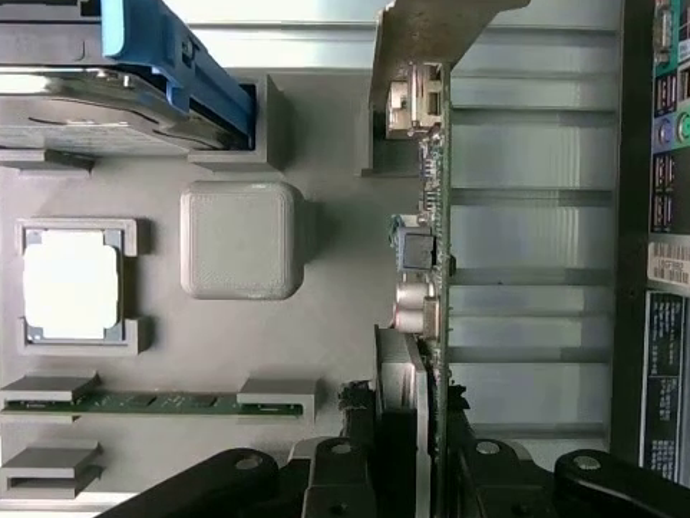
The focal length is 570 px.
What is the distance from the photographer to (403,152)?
25.5 cm

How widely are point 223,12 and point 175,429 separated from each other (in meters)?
0.21

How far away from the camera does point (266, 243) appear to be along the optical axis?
0.449ft

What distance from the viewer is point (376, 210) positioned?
0.28 metres

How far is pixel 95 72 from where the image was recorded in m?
0.13

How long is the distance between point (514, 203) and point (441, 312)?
0.16 meters

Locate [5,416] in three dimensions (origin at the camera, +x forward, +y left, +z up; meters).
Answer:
(0.261, 0.153, -0.071)

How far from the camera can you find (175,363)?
0.933 feet

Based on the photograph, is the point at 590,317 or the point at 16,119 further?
the point at 590,317

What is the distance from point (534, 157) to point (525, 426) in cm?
13.6

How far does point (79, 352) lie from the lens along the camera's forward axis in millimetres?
273

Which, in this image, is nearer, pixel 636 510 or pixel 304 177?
pixel 636 510

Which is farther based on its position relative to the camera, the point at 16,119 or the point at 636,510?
the point at 16,119

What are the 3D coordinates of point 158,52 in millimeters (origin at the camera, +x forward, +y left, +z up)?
(128, 42, 47)

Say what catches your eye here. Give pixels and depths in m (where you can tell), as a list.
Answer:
- pale silver-beige bracket (436, 7)
- gpu (431, 251): 0.145 m

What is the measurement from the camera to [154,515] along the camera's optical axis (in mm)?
88

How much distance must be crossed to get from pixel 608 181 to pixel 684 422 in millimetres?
122

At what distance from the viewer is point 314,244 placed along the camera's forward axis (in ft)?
0.91
